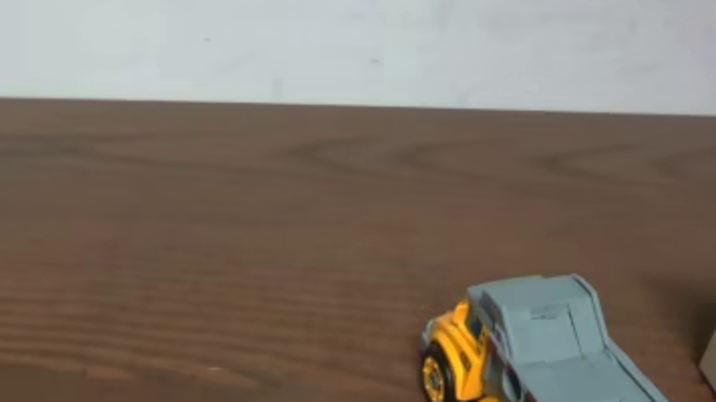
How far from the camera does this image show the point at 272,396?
0.315 meters

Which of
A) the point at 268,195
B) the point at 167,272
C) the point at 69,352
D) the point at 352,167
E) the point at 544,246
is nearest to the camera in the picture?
the point at 69,352

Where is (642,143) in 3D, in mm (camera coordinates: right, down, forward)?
(236, -48, 573)

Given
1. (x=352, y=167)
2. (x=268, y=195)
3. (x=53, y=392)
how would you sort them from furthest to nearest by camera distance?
(x=352, y=167), (x=268, y=195), (x=53, y=392)

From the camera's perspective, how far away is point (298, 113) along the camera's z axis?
0.601 metres

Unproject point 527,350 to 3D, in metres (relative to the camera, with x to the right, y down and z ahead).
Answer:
(0.065, 0.058, 0.259)

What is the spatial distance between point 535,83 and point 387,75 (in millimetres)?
133

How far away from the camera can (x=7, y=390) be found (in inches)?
12.05

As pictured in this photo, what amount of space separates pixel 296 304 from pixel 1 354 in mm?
162

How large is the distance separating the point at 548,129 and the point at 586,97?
0.183ft

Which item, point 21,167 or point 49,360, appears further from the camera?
point 21,167

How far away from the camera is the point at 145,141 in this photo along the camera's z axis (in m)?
0.544

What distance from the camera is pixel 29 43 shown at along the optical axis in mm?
592

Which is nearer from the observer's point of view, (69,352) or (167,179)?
(69,352)

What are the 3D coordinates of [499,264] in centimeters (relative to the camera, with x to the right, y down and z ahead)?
(8.7, 4.0, 41.8)

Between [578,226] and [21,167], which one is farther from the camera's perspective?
[21,167]

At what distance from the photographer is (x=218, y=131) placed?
0.568 m

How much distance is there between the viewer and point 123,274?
0.391 metres

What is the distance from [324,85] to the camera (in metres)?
0.611

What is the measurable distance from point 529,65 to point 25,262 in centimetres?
44.6

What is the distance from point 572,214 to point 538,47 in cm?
18.7

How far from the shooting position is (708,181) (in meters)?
0.519

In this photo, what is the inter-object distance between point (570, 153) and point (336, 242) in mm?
231
